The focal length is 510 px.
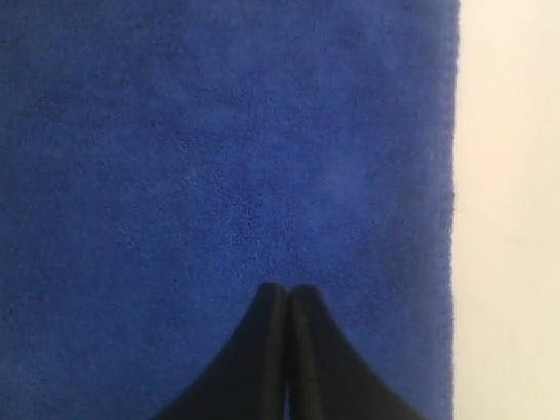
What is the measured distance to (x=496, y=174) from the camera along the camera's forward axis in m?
0.177

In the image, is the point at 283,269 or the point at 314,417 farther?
the point at 283,269

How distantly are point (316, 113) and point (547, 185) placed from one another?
8.4 centimetres

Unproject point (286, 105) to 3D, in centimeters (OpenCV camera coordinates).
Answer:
(0.2, -3.6, 17.1)

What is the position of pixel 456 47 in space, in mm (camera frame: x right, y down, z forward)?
(60, -55, 171)

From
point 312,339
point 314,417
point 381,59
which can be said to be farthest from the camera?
point 381,59

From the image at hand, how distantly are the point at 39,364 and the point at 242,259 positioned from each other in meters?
0.078

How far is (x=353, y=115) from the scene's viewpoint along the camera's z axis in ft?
0.561

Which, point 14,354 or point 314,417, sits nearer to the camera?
point 314,417

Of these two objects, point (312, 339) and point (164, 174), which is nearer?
point (312, 339)

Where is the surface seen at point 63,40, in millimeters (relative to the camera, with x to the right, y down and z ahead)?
(-72, -57, 170)

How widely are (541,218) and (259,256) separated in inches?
3.91

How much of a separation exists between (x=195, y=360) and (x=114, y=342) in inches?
1.12

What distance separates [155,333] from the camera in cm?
17.8

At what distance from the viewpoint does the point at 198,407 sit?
0.070 metres

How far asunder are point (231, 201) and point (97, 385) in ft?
0.258

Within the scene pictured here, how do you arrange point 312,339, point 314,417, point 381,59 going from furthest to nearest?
point 381,59
point 312,339
point 314,417

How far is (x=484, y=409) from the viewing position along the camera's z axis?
0.184 metres

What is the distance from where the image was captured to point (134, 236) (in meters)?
0.176

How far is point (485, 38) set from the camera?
173 millimetres

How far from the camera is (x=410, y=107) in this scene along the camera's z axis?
171 mm

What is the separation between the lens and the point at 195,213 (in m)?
0.175

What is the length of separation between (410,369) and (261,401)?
0.391 ft
